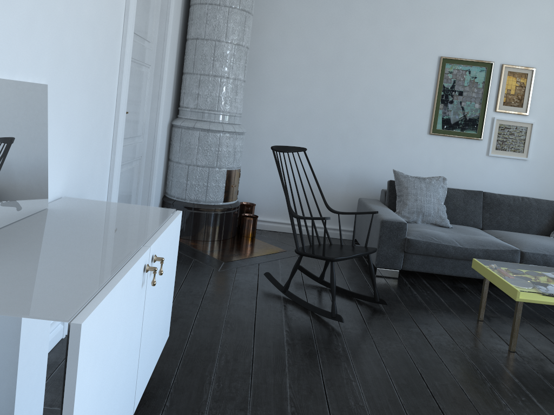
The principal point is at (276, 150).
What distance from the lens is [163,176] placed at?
4455mm

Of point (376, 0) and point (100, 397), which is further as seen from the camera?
point (376, 0)

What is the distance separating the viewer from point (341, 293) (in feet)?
11.3

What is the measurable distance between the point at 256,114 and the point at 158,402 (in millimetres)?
3330

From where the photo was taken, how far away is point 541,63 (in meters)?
4.96

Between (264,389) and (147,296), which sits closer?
(147,296)

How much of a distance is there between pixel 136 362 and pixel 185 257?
7.33 ft

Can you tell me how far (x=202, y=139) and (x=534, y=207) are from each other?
329 centimetres

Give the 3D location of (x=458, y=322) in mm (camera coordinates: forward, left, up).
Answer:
(3169, -1208, -1146)

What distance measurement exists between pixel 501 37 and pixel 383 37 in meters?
1.22

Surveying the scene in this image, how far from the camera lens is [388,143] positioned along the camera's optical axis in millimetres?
5006

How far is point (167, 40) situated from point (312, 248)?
2031mm

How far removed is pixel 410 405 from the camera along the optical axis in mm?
2153

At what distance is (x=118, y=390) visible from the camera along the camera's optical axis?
1428 millimetres

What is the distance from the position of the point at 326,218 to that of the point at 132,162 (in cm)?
156

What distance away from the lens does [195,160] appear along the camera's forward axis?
14.1ft

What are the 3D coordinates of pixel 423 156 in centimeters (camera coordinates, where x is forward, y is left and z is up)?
(502, -155, -6)

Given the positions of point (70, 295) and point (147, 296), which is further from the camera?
point (70, 295)

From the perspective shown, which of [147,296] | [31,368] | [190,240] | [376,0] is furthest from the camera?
[376,0]

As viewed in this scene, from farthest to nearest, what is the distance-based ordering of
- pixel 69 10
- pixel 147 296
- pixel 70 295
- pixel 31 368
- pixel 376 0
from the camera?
pixel 70 295 → pixel 376 0 → pixel 69 10 → pixel 147 296 → pixel 31 368

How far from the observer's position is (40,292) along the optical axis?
7.64 meters

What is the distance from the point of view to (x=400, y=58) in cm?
494

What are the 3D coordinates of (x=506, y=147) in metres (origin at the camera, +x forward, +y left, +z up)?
(5.03, -2.42, 0.03)
